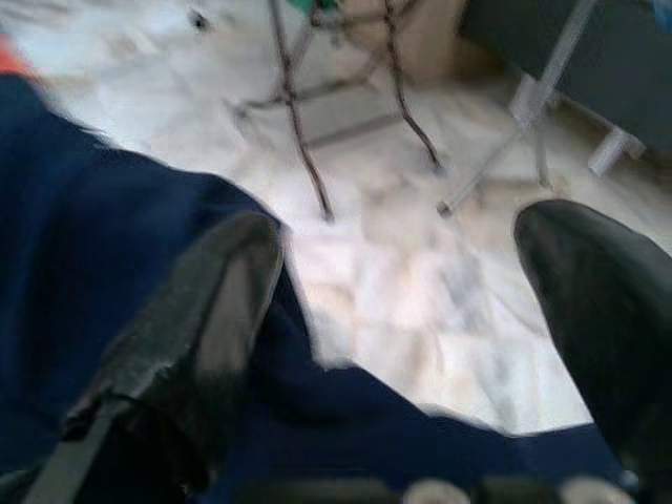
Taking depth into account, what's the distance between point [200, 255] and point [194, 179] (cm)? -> 9.2 cm
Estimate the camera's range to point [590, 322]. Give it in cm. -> 7.5 cm
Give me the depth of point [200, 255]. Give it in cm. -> 7.3 cm
